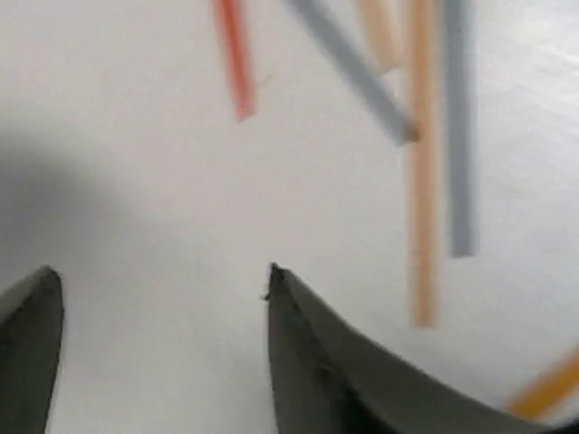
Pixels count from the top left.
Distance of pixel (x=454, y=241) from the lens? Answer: 10.1 in.
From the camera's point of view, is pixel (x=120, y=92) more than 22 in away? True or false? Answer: False.
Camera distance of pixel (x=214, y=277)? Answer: 11.5 in.
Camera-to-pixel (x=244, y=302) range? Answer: 11.3 in.
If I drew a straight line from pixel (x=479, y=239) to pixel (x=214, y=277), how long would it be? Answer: 4.2 in.
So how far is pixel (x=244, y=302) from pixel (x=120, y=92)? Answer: 4.4 in.
